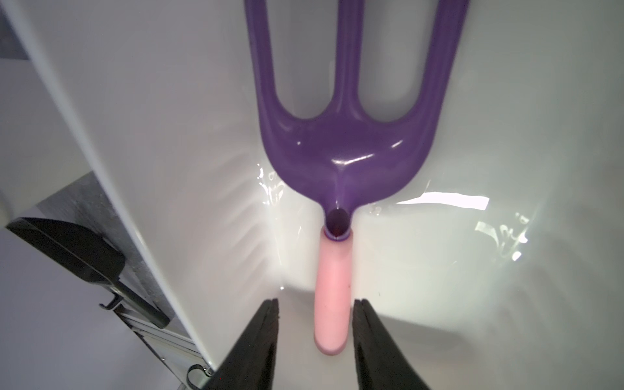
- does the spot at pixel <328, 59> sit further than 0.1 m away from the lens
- no
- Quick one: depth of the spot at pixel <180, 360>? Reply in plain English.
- Maybe 0.432 m.
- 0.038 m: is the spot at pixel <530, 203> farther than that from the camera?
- yes
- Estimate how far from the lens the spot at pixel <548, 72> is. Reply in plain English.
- Maybe 0.065 m.
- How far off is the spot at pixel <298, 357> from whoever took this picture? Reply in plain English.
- The camera is 0.162 m from the spot at pixel <298, 357>.
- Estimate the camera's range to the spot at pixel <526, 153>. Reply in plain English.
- It's roughly 0.077 m from the lens.
